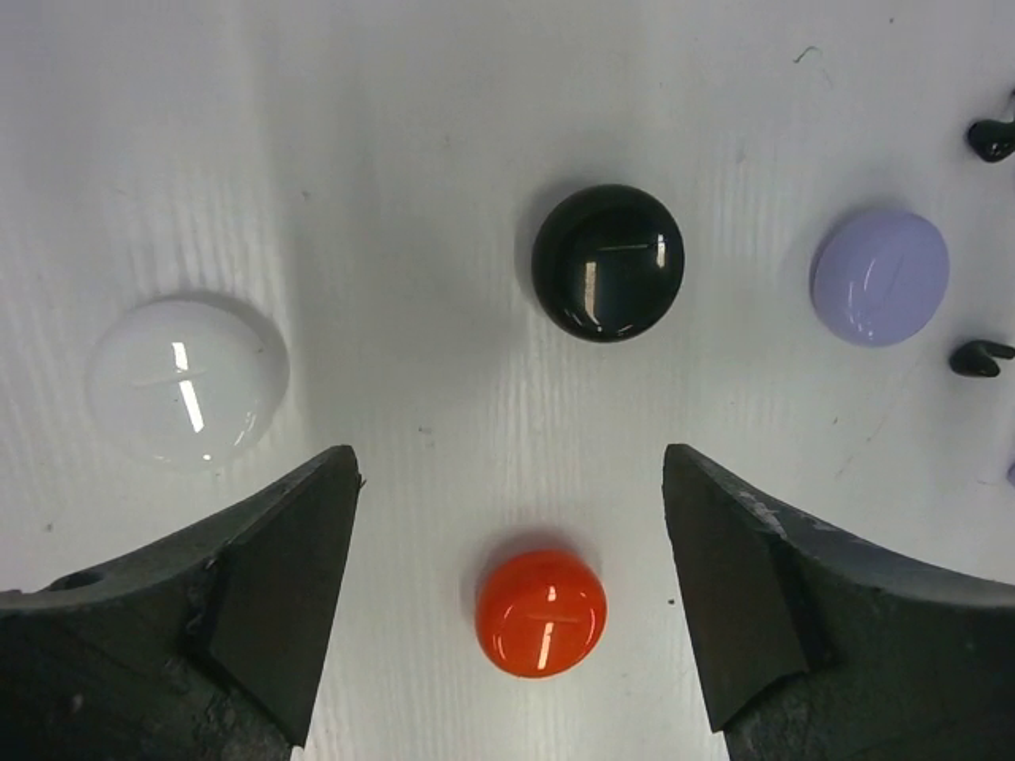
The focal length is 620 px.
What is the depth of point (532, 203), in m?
0.20
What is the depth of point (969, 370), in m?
0.25
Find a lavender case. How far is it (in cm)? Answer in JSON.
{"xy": [880, 281], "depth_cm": 21.3}
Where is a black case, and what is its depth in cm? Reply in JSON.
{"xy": [606, 262], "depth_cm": 18.6}
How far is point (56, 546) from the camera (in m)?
0.19
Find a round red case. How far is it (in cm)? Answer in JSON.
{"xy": [540, 612], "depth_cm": 21.7}
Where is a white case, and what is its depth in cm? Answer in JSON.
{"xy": [187, 382], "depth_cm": 17.3}
